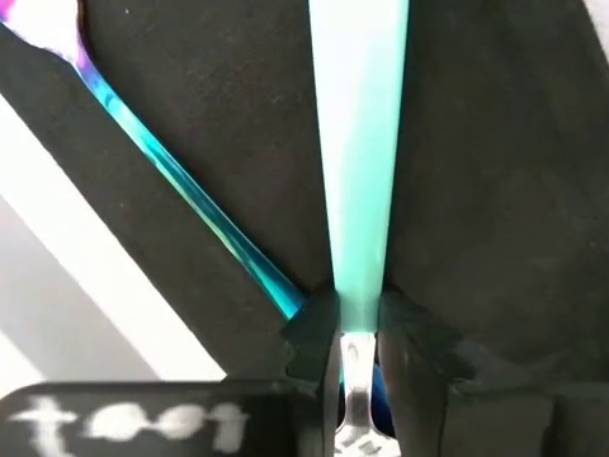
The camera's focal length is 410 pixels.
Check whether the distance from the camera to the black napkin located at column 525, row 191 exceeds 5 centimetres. yes
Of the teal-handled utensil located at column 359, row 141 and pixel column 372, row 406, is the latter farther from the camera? yes
